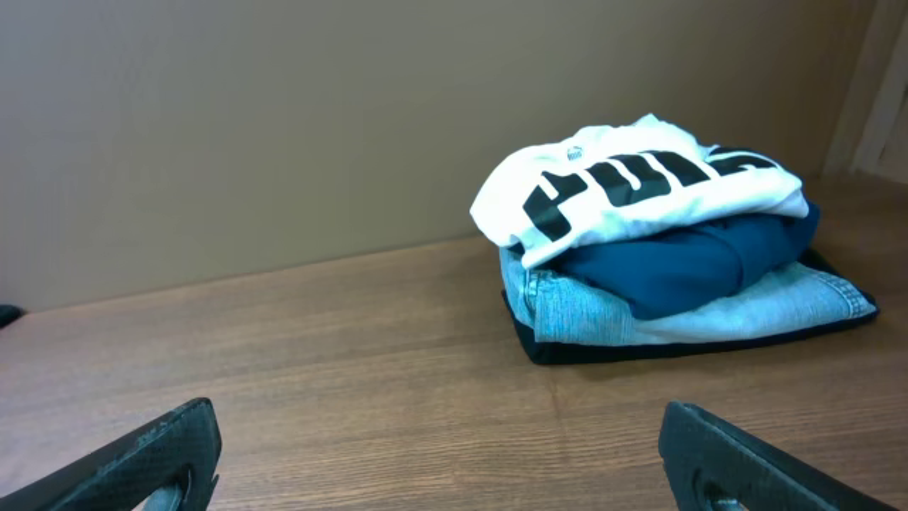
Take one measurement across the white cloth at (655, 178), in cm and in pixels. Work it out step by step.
Real span ≈ 24.4 cm
Opposite edges: (472, 213), (767, 158)
Span in the image = sqrt((767 - 472)^2 + (213 - 158)^2) = 300 px
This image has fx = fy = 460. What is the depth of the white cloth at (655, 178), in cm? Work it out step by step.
Depth = focal length * real span / span in the image = 460 * 24.4 / 300 = 37.4 cm
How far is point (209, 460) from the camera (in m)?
0.091
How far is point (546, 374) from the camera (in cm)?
37.0
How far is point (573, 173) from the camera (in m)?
0.369
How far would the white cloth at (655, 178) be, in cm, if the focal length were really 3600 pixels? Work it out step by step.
Depth = focal length * real span / span in the image = 3600 * 24.4 / 300 = 292.8 cm
